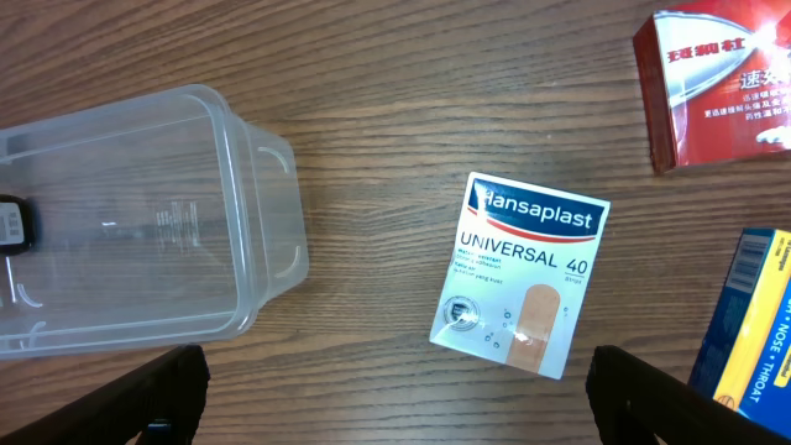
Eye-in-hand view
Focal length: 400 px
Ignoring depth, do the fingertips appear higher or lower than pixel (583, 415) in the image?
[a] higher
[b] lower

a

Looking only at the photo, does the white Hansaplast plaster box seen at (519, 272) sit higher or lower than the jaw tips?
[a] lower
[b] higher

b

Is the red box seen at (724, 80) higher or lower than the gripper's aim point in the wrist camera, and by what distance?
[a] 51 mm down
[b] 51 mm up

b

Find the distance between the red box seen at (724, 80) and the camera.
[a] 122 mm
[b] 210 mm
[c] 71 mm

b

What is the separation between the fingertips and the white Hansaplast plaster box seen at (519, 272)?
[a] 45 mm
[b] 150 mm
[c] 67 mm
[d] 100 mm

b

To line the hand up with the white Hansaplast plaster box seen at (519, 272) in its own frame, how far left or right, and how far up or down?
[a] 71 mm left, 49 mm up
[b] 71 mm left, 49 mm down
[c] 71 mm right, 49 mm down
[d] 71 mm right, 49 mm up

c

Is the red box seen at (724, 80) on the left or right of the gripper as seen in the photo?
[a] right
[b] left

a

